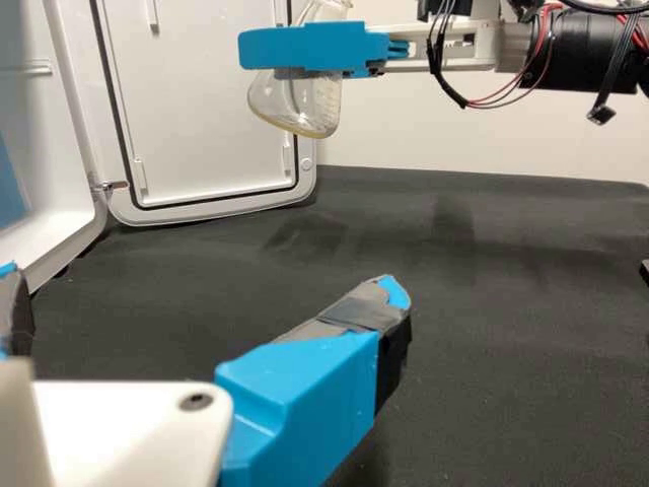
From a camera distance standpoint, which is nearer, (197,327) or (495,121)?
(197,327)

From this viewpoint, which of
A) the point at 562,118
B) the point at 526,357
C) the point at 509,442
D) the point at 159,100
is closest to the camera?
the point at 509,442

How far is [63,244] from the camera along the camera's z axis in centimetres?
46.1

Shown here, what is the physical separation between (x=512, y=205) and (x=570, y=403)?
36.9 cm

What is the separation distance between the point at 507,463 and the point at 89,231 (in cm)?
45.9

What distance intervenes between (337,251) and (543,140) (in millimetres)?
412

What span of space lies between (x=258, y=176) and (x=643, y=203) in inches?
20.14

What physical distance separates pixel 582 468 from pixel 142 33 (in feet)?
1.720

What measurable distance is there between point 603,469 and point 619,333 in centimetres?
14.4

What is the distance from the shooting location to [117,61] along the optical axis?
1.567 ft

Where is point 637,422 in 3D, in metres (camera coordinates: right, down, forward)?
(0.189, 0.107, 0.277)

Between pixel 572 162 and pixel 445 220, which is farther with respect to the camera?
pixel 572 162

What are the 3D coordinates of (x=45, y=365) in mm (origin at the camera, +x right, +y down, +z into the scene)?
(-199, 87, 330)

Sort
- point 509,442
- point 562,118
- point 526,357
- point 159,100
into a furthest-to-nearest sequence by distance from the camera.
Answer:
point 562,118, point 159,100, point 526,357, point 509,442

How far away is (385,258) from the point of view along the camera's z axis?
477mm

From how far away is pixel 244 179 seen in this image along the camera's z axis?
0.582m

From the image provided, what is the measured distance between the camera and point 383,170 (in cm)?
76.5

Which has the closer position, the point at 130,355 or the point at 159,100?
the point at 130,355

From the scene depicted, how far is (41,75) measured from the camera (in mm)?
459

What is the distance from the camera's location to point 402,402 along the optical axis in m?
0.292

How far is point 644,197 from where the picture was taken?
63.2 cm

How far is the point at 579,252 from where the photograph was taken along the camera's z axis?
0.483 metres

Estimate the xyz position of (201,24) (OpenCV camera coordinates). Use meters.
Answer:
(-0.131, -0.238, 0.496)
